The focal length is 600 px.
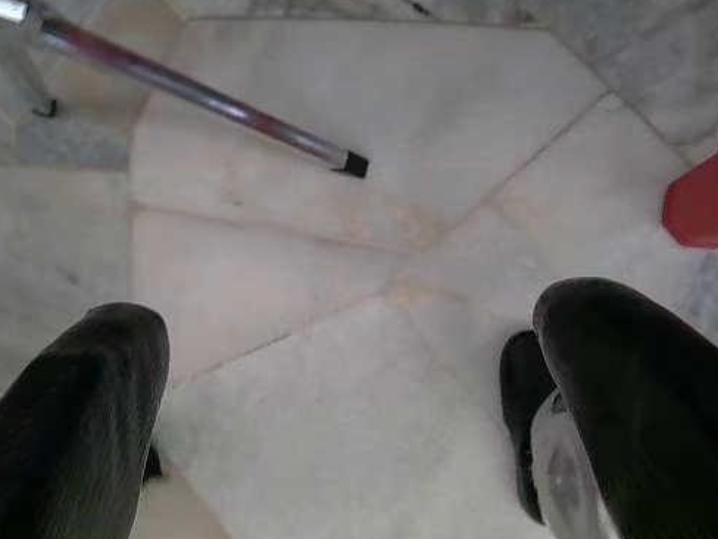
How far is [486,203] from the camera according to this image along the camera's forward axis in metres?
0.645

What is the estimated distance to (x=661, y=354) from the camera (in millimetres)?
77

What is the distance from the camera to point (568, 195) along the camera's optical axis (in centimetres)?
63.6

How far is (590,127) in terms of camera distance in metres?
0.636

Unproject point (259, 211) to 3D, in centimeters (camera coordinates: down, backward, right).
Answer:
(-6.6, -67.9, -11.3)

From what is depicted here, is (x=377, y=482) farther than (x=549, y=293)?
Yes

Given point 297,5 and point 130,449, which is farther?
point 297,5

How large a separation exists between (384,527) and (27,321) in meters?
0.498

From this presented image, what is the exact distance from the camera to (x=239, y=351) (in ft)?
2.209

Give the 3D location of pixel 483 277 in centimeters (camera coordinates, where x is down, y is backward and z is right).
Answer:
(0.9, -64.1, 12.9)

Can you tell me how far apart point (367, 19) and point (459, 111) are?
5.77 inches

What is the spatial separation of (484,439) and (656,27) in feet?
1.491

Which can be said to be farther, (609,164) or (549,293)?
(609,164)

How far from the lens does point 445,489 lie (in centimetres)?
63.1

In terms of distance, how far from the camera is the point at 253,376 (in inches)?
26.33

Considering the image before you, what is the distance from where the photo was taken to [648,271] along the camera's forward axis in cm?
62.3

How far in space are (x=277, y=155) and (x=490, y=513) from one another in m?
0.448

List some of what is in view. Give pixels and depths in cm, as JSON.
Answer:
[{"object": "floor", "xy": [331, 217], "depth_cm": 66.7}]
